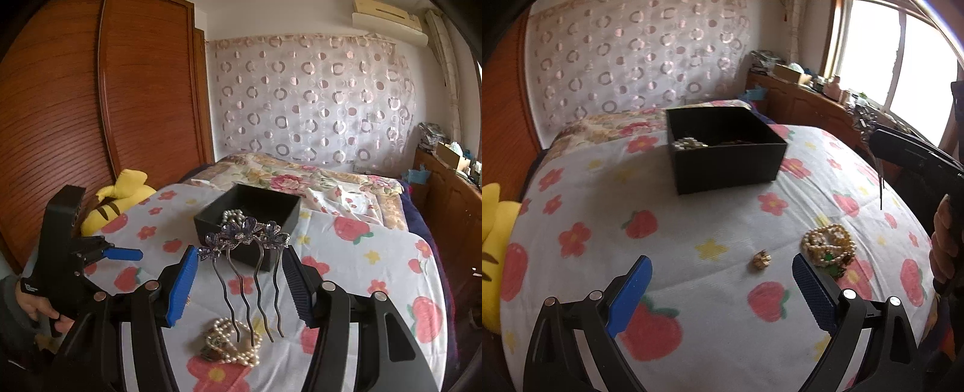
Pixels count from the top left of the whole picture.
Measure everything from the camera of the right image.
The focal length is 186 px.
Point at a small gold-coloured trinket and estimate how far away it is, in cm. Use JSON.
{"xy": [761, 259], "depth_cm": 14.9}
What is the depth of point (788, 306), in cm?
12.6
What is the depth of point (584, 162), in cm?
22.4
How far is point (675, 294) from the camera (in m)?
0.126
